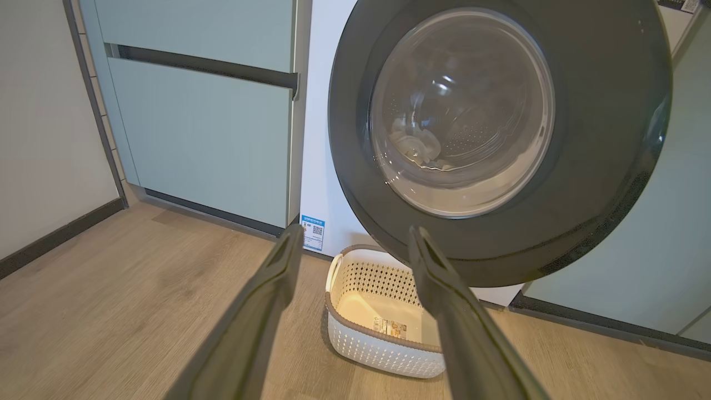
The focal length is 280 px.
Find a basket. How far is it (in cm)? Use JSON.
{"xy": [384, 335], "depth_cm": 47.3}
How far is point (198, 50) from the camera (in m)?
0.604
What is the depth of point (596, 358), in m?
0.676
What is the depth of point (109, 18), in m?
0.620
